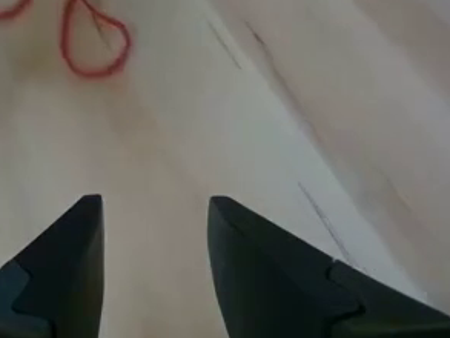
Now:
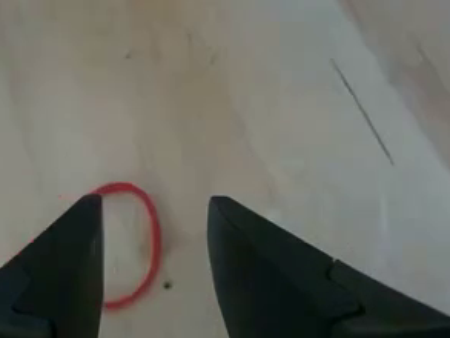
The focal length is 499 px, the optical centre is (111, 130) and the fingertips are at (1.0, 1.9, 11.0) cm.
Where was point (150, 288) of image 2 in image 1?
out of view
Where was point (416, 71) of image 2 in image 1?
[381, 194]
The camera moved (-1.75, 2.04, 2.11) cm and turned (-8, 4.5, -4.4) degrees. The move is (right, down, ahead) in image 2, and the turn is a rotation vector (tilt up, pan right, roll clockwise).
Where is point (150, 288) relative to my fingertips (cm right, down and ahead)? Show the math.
In image 1: out of view, so can't triangulate
Estimated depth ≈ 14.3 cm
Right of the camera = (x − centre x) × depth ÷ focal length = (150 − 111) × 14.3 ÷ 499 = 1.1 cm
Down from the camera = (y − centre y) × depth ÷ focal length = (288 − 130) × 14.3 ÷ 499 = 4.5 cm
From the fingertips = (right, down, depth) − fingertips = (1.1, 4.5, 14.3) − (1.0, 1.9, 11.0) = (0.1, 2.6, 3.3) cm
If I closed now, would that point be between the fingertips? no
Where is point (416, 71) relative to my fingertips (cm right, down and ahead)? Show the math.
In image 1: (381, 194)
Lens distortion: small
With the camera's turn undone = (381, 194) rotated by (8, -4.5, 4.4) degrees = (327, 141)
Parallax in x = 327 − 416 = -89 px
Pixels from centre = 327 − 111 = 216 px
Depth = (focal length × move right − pixels from centre × move ahead) ÷ parallax = (499 × (-1.75) − 216 × 2.11) ÷ (-89) = (-873.25 − 455.76) ÷ (-89) = -1329.01 ÷ (-89) = 14.9 cm
Right of the camera = (x − centre x) × depth ÷ focal length = (416 − 111) × 14.9 ÷ 499 = 9.1 cm
Down from the camera = (y − centre y) × depth ÷ focal length = (71 − 130) × 14.9 ÷ 499 = -1.8 cm
From the fingertips = (right, down, depth) − fingertips = (9.1, -1.8, 14.9) − (1.0, 1.9, 11.0) = (8.1, -3.7, 3.9) cm
If I closed now, would that point be between the fingertips? no
